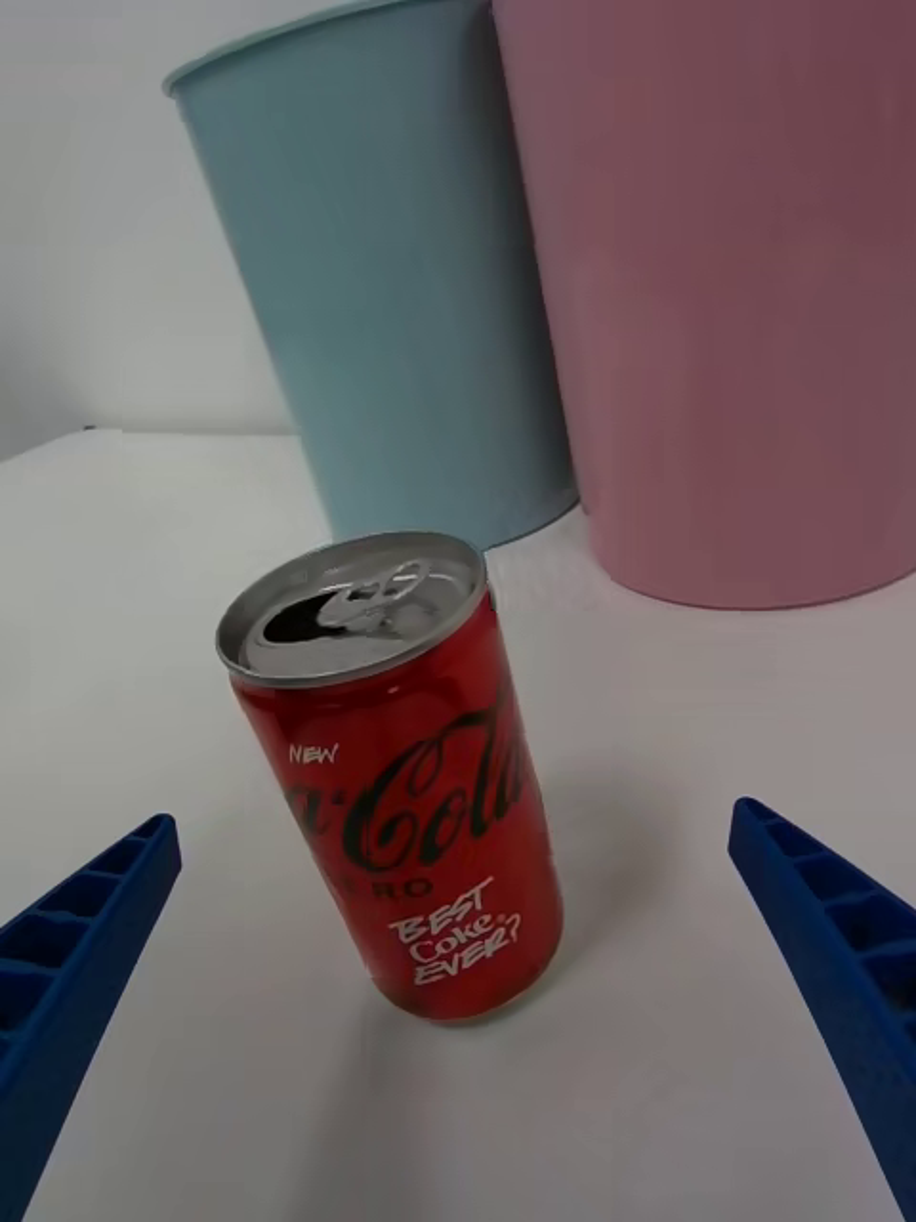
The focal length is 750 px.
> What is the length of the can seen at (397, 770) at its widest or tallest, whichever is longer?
0.110 metres or so.
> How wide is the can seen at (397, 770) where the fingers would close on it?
I'd put it at 0.048 metres.
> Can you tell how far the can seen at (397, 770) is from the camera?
Roughly 0.130 metres.
